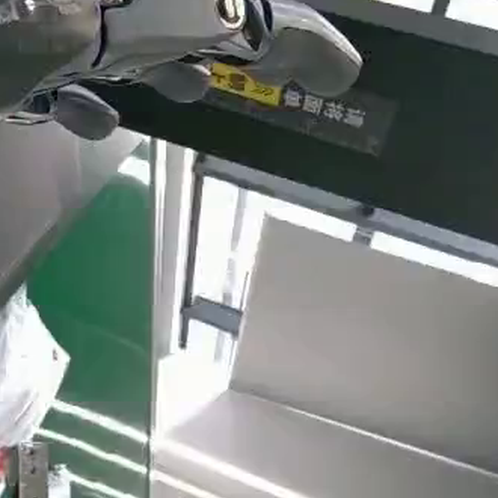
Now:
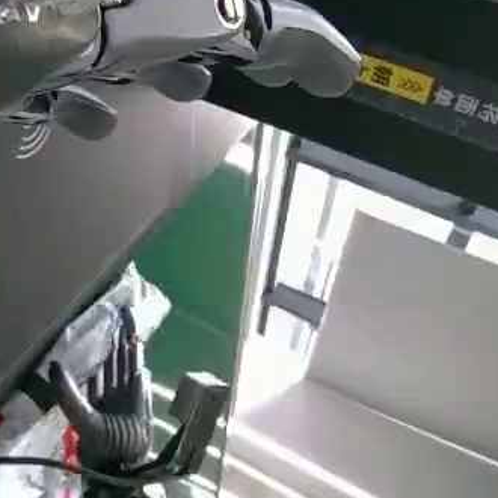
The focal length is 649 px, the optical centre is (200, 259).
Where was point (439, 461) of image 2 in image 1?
[364, 454]
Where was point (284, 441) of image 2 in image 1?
[212, 451]
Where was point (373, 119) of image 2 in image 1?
[235, 124]
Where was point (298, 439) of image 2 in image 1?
[226, 448]
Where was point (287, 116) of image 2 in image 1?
[159, 126]
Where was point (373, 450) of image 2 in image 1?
[301, 451]
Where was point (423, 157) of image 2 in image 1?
[282, 155]
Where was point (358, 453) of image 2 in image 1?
[287, 455]
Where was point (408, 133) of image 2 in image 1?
[267, 134]
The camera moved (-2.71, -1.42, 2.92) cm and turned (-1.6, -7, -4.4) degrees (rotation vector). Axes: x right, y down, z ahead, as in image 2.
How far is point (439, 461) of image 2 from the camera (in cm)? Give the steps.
Same point in image 1: (364, 454)
Lens distortion: small
With the camera's turn undone = (364, 454) rotated by (1.6, 7, 4.4) degrees = (434, 457)
Disparity in x = 434 - 439 = -5 px, too small to triangulate
Depth by eye ≈ 346.0 cm
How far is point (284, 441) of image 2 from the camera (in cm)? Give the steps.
Same point in image 1: (212, 451)
Lens distortion: small
With the camera's turn undone = (212, 451) rotated by (1.6, 7, 4.4) degrees = (277, 436)
Disparity in x = 277 - 284 = -7 px, too small to triangulate
Depth by eye ≈ 365.1 cm
